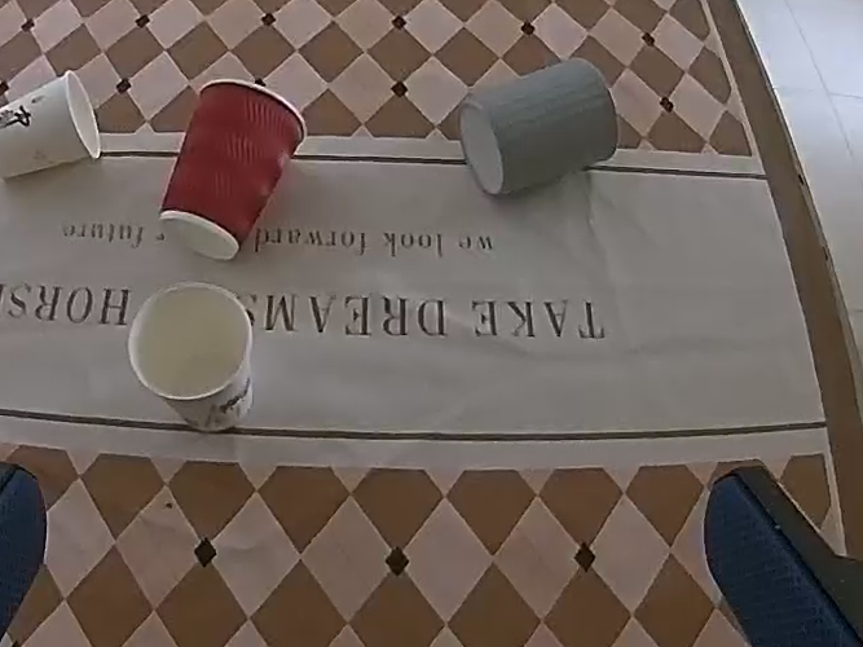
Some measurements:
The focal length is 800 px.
Should I tell a person facing the camera to turn to their right from the grey cup at pixel column 538, row 126 to find the red ribbed cup at pixel column 232, row 164?
Yes
In which direction, leftward or rightward from the camera, would a sideways sweep of the grey cup at pixel column 538, row 126 bring it into contact with the red ribbed cup at pixel column 232, row 164?
Leftward
